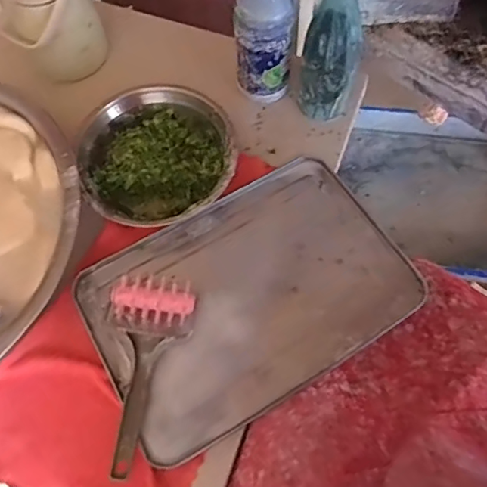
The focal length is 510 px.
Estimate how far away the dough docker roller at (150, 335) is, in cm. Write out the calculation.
Opposite edges: (125, 275), (125, 479)
True size ≈ 21.1 cm
Apparent size = 479 - 275 = 204 px
Distance from the camera = focal length · true size / apparent size = 510 · 21.1 / 204 = 52.8 cm
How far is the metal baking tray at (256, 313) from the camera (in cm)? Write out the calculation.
Opposite edges: (129, 437), (410, 261)
True size ≈ 37.5 cm
Apparent size = √((410 - 129)² + (437 - 261)²) = 332 px
Distance from the camera = focal length · true size / apparent size = 510 · 37.5 / 332 = 57.6 cm
